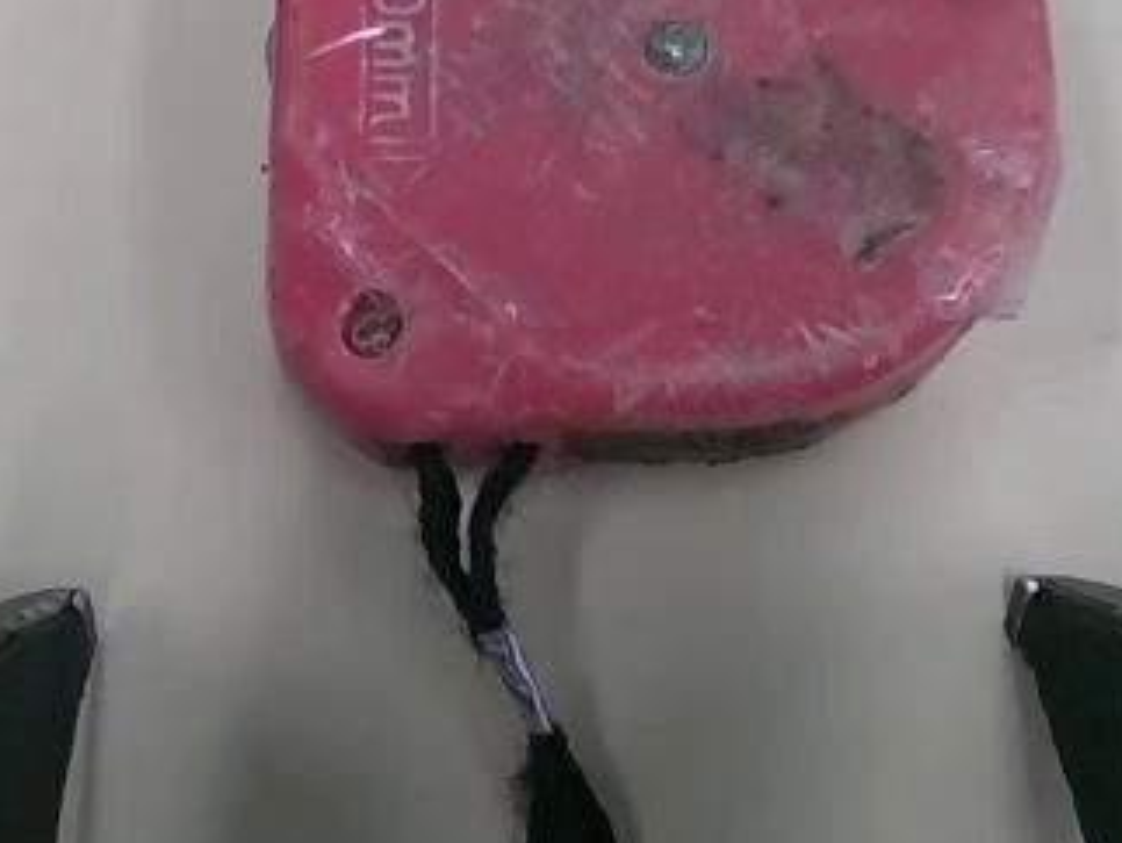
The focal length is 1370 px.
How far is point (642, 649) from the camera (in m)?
0.100
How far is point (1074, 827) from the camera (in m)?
0.098
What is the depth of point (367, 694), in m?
0.100
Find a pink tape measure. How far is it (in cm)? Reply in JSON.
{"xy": [639, 99], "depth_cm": 9.1}
